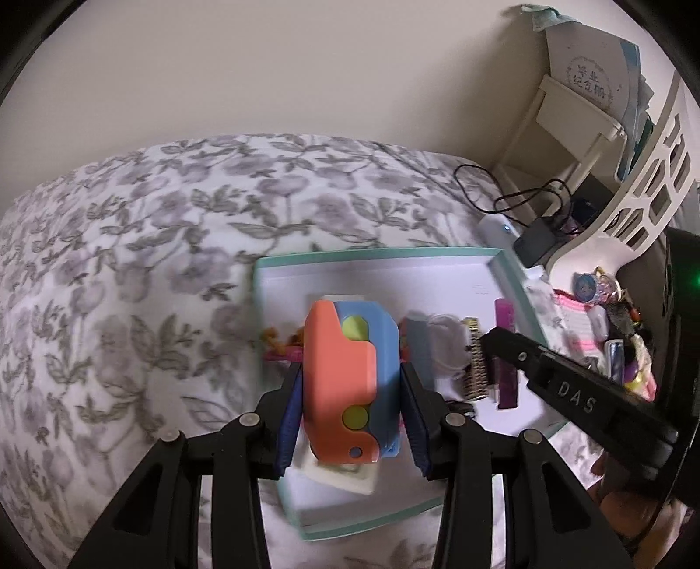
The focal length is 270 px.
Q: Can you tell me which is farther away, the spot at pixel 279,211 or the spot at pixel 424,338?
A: the spot at pixel 279,211
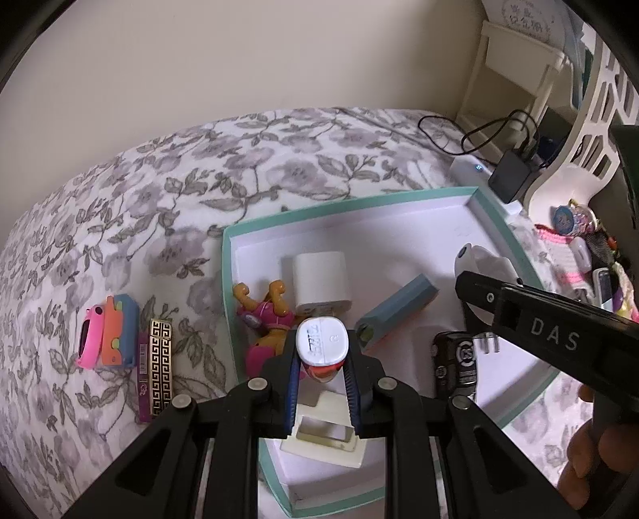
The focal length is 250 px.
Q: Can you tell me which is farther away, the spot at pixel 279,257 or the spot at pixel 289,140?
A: the spot at pixel 289,140
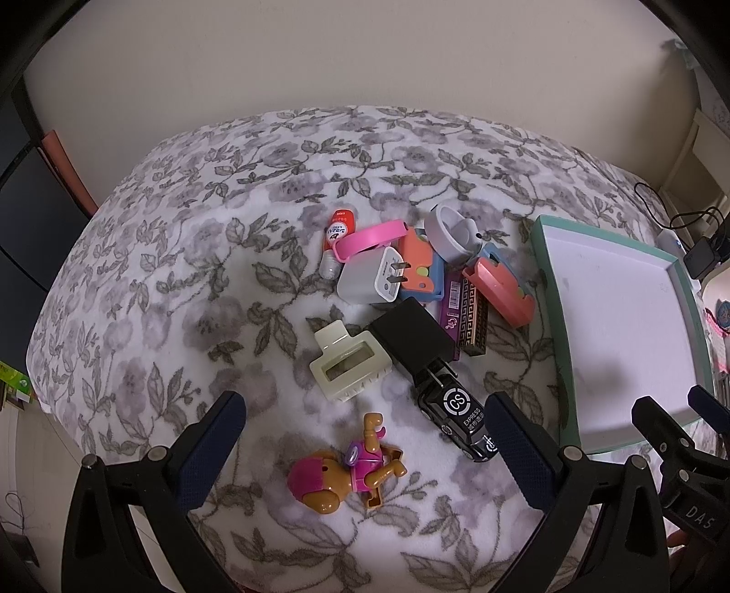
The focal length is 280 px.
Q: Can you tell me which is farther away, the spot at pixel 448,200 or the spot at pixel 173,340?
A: the spot at pixel 448,200
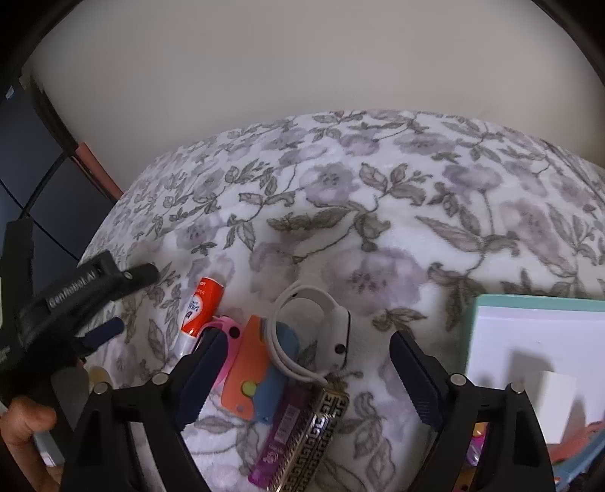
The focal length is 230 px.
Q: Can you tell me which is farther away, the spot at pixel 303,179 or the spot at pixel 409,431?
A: the spot at pixel 303,179
